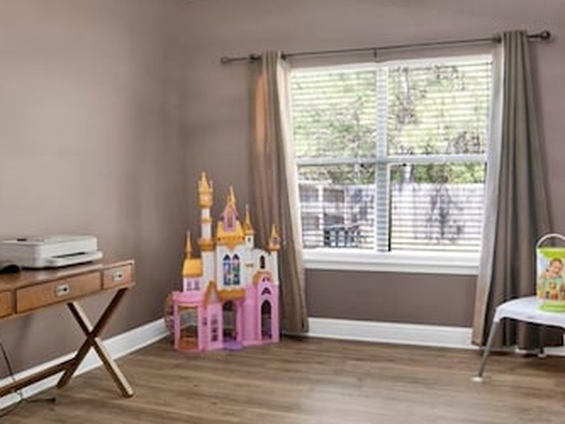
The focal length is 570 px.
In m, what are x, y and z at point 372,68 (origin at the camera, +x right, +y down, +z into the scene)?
(0.67, -1.07, 4.23)

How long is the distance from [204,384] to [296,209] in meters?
1.48

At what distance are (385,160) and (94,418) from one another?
2573 millimetres

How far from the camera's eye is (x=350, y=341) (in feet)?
13.9

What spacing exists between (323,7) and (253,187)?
1.45 m

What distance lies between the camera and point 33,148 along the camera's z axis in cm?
324

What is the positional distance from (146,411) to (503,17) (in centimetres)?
332

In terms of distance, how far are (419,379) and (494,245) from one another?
1.06 m

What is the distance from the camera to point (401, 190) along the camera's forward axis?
4.22 metres

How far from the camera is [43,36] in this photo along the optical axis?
327cm

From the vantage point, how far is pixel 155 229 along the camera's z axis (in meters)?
4.30

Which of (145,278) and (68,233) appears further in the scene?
(145,278)

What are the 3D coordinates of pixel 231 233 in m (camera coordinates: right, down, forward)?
(-0.36, 0.15, 4.12)

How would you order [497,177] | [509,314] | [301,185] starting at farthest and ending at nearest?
[301,185]
[497,177]
[509,314]

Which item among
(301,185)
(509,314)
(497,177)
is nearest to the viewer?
(509,314)

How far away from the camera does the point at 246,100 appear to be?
4.48 meters

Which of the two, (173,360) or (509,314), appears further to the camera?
(173,360)

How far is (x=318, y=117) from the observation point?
4.40 m

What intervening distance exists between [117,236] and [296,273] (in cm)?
130

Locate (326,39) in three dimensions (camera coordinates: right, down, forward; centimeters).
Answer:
(33, -129, 425)

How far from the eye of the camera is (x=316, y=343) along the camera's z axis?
4175mm

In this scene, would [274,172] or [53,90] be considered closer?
[53,90]

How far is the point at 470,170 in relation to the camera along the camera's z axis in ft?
13.2
